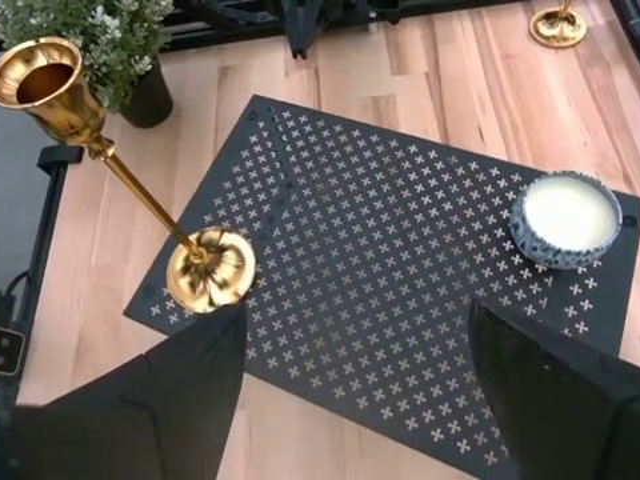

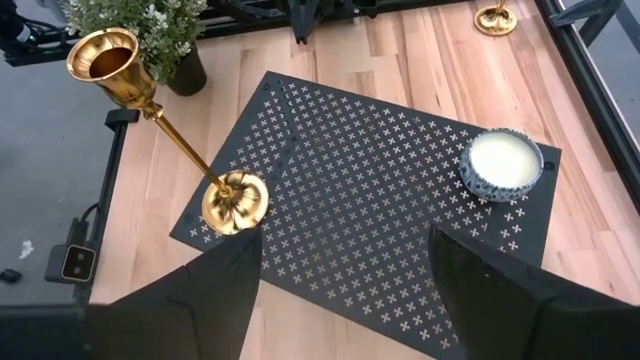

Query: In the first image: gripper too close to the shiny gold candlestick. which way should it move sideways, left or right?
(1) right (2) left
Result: 1
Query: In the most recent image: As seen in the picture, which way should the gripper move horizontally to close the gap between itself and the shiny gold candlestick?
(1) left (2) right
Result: 1
